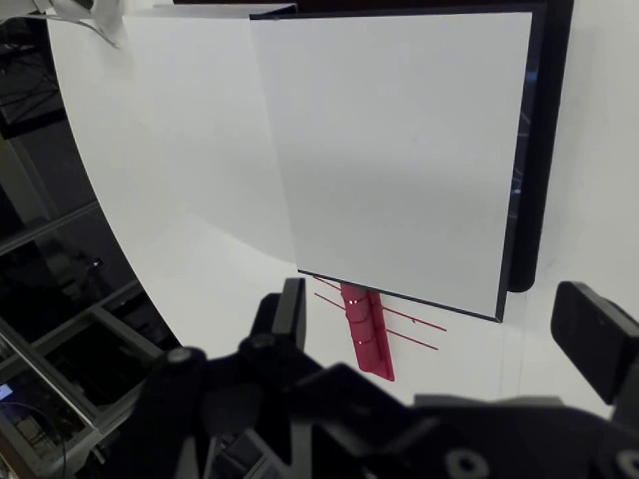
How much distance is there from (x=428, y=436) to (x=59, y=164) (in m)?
3.994

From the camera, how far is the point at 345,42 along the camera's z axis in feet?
1.008

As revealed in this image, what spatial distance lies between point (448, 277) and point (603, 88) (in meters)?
0.172

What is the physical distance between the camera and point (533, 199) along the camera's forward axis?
32.3 cm

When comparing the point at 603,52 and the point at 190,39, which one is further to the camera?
the point at 190,39

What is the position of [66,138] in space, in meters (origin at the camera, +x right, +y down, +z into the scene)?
(-1.720, -0.688, 3.181)

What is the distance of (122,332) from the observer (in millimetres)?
2727

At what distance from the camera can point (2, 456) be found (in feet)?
6.704

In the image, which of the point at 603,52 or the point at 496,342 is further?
the point at 496,342

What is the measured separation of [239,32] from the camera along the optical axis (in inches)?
13.92

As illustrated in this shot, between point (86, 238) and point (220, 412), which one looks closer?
point (220, 412)

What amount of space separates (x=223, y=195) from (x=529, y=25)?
336mm

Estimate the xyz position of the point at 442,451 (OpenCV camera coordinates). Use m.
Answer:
(0.020, 0.034, 0.072)

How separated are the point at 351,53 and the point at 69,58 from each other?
1.796 feet

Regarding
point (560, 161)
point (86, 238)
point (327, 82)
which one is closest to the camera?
point (560, 161)

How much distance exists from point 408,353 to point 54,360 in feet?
9.542

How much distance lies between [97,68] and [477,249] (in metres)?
0.574

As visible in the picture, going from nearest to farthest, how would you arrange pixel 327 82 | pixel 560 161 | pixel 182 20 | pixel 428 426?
1. pixel 428 426
2. pixel 560 161
3. pixel 327 82
4. pixel 182 20

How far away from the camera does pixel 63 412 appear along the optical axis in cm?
363.4

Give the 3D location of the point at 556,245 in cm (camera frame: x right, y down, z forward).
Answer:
(17.6, 0.5, 33.2)

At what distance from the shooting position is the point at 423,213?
0.348 m

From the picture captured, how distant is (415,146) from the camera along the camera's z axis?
1.056ft

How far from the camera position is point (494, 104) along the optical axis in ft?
0.915
